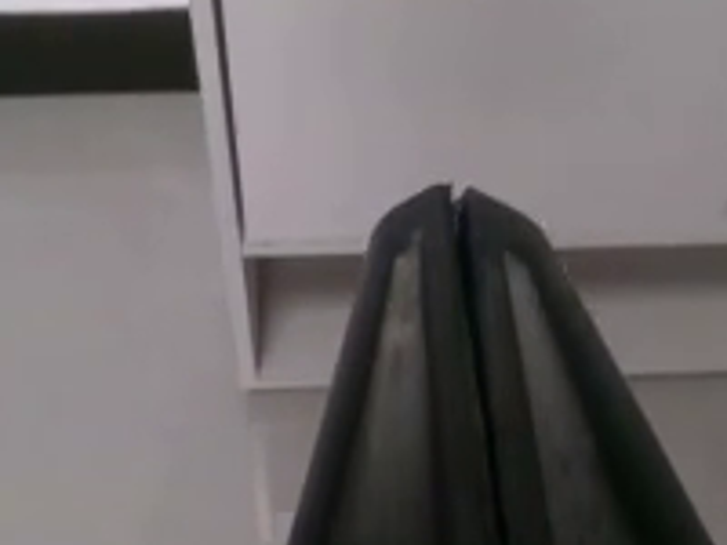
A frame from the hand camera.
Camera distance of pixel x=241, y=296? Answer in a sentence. It's roughly 23.7 inches from the lens.
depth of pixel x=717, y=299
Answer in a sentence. It's roughly 27.6 inches from the lens.
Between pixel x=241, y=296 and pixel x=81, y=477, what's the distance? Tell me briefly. Looks like 5.7 inches.
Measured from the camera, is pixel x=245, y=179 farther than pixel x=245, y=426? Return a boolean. False
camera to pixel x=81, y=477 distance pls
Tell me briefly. Around 25.5 inches.
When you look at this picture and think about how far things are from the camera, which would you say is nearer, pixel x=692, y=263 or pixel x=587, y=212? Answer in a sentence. Pixel x=587, y=212 is closer to the camera.
